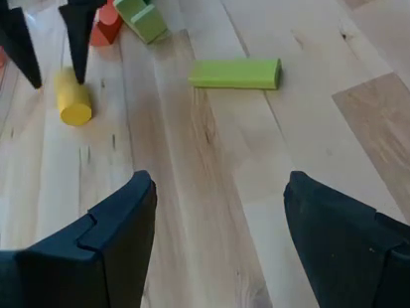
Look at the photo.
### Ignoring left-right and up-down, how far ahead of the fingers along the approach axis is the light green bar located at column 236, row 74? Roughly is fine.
17 cm

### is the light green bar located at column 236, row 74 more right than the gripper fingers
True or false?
True

